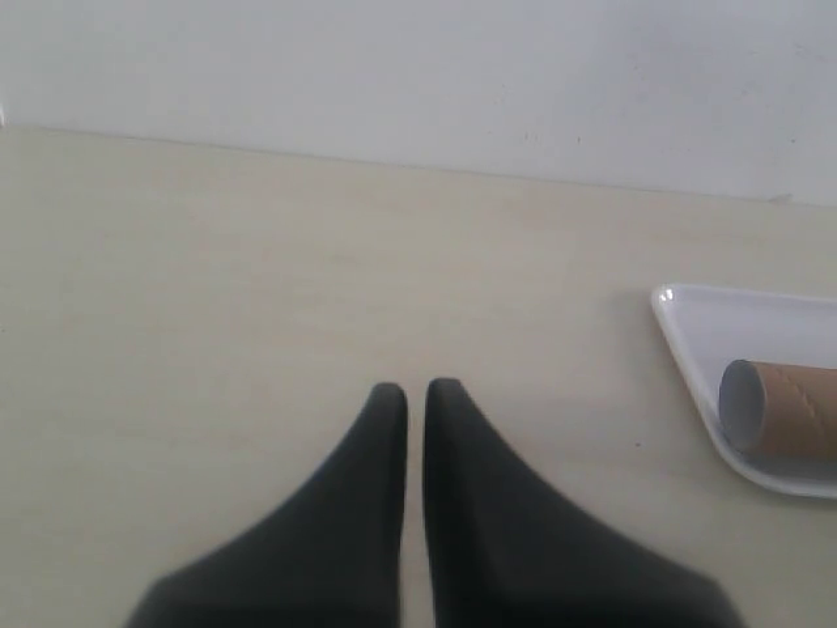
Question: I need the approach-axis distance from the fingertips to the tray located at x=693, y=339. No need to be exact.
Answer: 12 inches

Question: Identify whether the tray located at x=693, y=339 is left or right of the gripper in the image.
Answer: right

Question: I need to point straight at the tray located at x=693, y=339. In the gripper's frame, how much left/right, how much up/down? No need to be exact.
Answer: right 8 inches, down 5 inches

